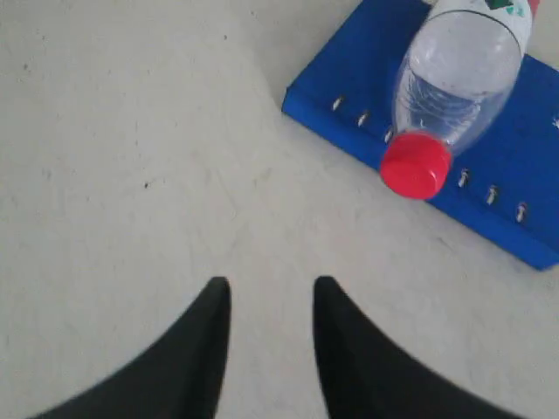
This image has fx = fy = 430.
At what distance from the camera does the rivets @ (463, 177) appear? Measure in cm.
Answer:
26.6
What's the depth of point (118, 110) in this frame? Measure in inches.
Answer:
11.0
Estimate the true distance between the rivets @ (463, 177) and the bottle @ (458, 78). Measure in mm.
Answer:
59
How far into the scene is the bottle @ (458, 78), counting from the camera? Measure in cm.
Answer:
24.9
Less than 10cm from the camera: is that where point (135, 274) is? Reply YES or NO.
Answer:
NO
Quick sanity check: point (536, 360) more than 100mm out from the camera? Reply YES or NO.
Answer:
YES
